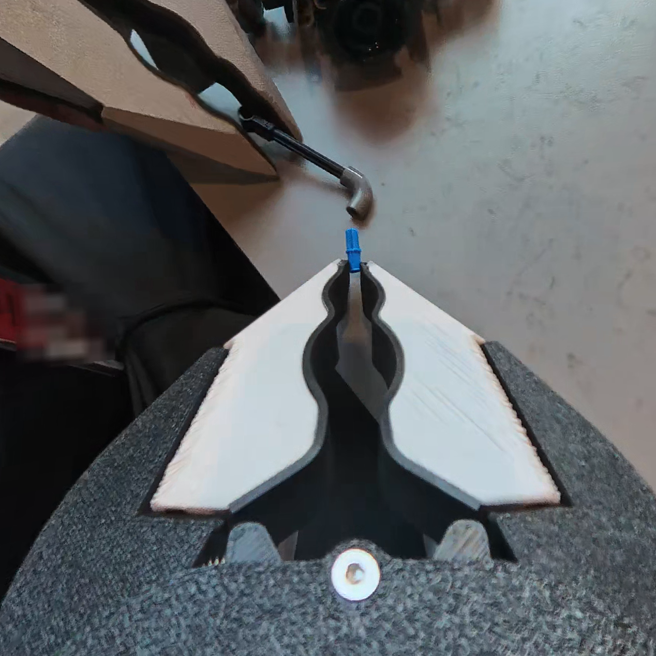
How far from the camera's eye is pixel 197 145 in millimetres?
159

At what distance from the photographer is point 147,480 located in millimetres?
70

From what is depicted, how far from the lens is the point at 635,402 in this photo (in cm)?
12.5

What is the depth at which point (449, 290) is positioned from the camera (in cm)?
14.8

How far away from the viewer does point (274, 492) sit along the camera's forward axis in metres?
0.07

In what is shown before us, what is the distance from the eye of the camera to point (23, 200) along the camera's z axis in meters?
0.21

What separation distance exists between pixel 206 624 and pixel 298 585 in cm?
1.1

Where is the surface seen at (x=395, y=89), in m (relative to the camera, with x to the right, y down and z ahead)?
(0.031, -0.105, 0.175)

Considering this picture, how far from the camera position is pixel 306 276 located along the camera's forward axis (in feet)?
0.54

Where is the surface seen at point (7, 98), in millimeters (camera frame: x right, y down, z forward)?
(-107, -78, 145)

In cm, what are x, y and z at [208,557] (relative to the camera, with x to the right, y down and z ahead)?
(-1.6, 3.2, 6.1)

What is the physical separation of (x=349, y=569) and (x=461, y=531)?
0.02 metres

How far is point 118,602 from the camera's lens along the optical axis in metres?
0.06

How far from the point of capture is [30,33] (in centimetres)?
13.3

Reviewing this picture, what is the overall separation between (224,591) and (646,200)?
171 mm
